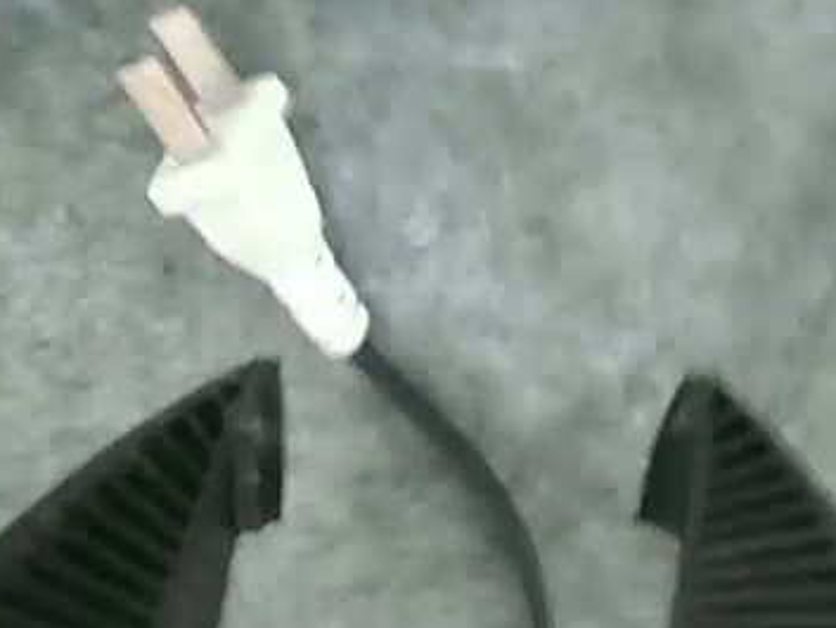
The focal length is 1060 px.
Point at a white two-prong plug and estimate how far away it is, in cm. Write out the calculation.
Position in the image: (235, 176)
Opposite edges: (168, 215), (304, 166)
Apparent span = sqrt((304 - 168)**2 + (215 - 166)**2) = 145 px
Actual span ~ 1.9 cm
Distance from the camera = focal length * actual span / apparent span = 1060 * 1.9 / 145 = 13.9 cm
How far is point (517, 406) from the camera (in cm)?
16.4
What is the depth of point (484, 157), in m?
0.152
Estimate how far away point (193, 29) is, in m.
0.137
